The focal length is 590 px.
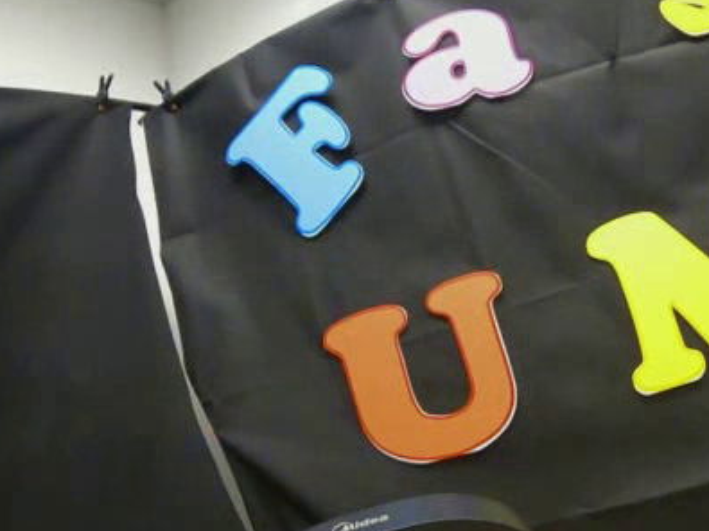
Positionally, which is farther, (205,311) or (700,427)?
(205,311)

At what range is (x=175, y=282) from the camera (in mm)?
1066

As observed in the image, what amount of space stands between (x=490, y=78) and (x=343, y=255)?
1.370 feet

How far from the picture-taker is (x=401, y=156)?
95.1 centimetres

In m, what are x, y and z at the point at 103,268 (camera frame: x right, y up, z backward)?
(-0.457, 0.012, -0.973)

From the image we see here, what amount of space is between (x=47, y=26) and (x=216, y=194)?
43.19 inches

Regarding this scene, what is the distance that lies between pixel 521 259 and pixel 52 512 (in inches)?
32.69

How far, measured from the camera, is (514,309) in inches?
31.80

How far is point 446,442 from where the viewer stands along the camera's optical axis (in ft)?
2.64

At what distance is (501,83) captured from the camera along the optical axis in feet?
2.91

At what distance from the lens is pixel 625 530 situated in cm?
62.5

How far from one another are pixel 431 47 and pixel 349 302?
0.53 meters

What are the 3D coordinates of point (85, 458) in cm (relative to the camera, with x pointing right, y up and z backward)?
(-43.9, -31.5, -78.8)

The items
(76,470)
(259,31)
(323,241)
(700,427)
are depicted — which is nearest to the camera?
(700,427)

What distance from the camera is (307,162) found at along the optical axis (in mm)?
1010

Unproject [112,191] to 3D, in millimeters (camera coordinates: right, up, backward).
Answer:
(-477, 180, -1052)

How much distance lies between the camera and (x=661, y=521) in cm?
60.3

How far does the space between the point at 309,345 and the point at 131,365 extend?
0.32 metres

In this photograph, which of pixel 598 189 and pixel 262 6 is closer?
pixel 598 189

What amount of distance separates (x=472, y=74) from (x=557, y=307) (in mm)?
470

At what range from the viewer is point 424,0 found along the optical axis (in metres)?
0.99

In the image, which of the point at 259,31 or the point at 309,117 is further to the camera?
the point at 259,31

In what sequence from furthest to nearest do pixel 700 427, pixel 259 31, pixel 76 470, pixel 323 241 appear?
pixel 259 31
pixel 323 241
pixel 76 470
pixel 700 427
